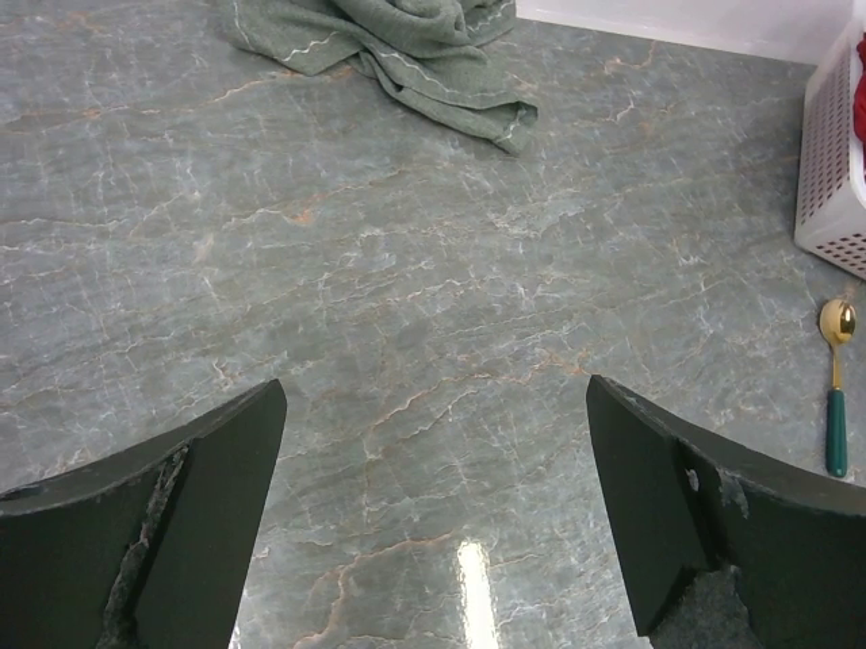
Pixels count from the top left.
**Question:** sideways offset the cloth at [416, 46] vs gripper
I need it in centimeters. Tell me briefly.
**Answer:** 2.0 cm left or so.

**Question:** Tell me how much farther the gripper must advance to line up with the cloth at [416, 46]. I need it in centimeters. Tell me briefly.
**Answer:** I'd say 43.0 cm.

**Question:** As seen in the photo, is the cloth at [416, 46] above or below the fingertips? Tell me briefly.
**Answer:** In the photo, the cloth at [416, 46] is above the fingertips.

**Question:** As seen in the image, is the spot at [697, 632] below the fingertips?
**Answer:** Yes.

